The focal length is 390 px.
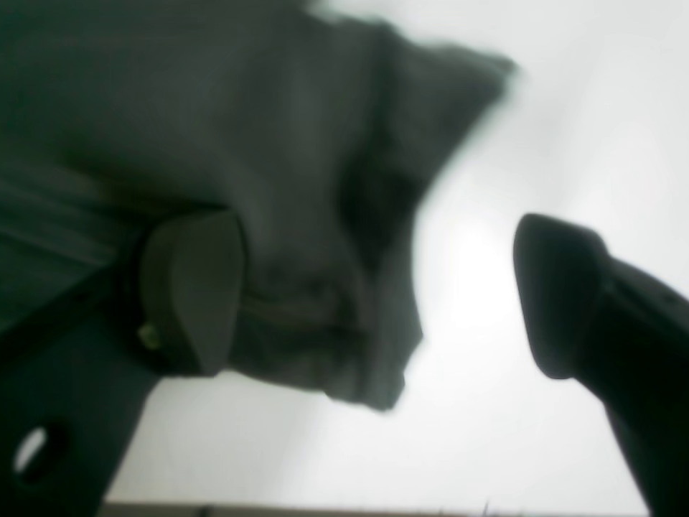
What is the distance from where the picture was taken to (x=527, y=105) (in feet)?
0.559

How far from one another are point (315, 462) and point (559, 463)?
0.129 meters

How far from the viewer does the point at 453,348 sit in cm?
18.8

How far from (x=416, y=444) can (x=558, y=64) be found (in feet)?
0.628

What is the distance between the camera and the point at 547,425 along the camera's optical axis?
0.646 ft

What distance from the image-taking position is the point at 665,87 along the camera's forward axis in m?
0.171

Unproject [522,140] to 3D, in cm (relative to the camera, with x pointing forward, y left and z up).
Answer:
(17.3, -8.1, 5.4)

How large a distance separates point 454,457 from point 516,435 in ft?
0.112

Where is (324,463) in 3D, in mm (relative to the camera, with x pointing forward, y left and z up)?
(194, 9, -101)

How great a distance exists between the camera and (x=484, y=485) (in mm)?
200

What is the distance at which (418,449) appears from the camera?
0.642 ft

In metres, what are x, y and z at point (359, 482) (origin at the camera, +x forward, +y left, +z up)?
(0.197, -0.008, -0.113)

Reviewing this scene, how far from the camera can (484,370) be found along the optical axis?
0.191m

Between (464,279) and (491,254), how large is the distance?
1.7 cm

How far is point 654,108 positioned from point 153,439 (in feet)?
0.909

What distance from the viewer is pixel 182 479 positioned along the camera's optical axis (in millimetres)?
190

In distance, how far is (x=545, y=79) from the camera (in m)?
0.169

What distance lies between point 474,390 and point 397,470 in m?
0.057
